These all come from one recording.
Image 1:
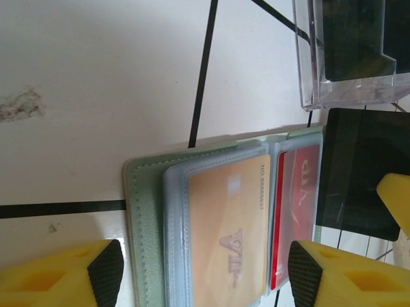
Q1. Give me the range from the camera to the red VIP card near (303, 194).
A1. 0.176 m

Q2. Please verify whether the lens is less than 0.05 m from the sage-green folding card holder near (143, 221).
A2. No

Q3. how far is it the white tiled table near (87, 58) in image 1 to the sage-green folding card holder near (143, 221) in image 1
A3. 0.061 m

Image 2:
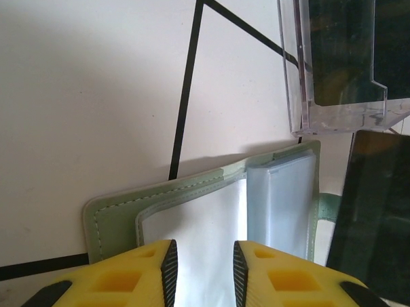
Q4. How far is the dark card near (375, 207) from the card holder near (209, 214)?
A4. 0.086 m

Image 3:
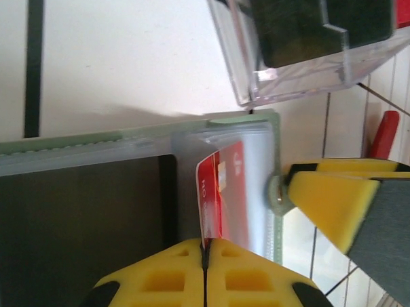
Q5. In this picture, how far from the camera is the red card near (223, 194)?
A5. 0.116 m

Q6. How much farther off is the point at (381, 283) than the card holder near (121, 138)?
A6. 0.022 m

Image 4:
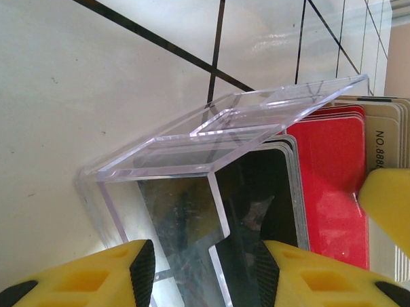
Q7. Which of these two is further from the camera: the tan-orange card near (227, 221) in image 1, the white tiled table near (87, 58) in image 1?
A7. The tan-orange card

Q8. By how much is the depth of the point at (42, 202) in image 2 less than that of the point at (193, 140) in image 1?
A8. 0.043 m

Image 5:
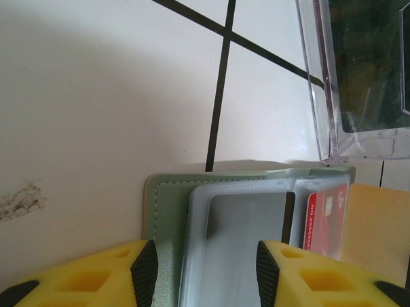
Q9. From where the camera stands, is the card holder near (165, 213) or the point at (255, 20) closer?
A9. The card holder near (165, 213)

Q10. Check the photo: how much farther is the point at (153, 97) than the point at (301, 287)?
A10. 0.031 m

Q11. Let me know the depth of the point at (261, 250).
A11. 0.085 m

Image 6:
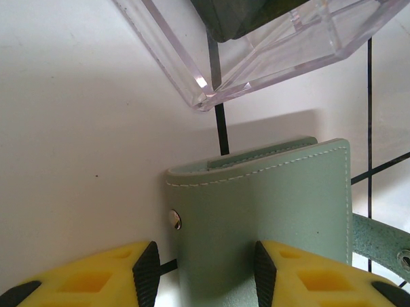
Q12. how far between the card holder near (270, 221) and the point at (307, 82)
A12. 0.066 m

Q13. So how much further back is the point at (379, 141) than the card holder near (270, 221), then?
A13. 0.064 m

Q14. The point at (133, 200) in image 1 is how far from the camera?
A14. 0.101 m

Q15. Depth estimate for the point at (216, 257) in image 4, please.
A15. 0.089 m

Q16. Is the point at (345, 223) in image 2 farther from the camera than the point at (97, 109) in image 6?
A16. Yes

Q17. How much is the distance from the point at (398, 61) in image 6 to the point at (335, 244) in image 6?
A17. 0.119 m

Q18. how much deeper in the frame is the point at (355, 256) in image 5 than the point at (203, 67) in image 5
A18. 0.060 m

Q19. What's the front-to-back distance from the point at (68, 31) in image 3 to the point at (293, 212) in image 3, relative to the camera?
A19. 0.108 m

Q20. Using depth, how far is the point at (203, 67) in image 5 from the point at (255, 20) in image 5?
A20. 0.038 m

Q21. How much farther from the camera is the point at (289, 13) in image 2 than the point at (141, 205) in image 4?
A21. 0.036 m

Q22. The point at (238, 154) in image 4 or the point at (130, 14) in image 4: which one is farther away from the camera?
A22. The point at (130, 14) in image 4

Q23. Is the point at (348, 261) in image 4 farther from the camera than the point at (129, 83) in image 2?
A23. Yes

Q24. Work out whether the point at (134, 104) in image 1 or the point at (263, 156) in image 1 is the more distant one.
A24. The point at (263, 156) in image 1

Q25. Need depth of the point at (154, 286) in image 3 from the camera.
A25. 0.069 m

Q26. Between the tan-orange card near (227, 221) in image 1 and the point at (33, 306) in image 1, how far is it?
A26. 0.087 m

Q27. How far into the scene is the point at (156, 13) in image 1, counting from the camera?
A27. 0.097 m

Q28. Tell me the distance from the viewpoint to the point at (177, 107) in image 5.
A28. 0.098 m

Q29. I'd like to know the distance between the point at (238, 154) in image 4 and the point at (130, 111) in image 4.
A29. 0.049 m

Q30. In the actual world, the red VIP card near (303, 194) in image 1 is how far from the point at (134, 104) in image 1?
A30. 0.128 m

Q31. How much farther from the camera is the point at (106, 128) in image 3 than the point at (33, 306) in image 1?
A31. 0.034 m

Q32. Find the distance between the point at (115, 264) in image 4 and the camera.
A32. 0.071 m

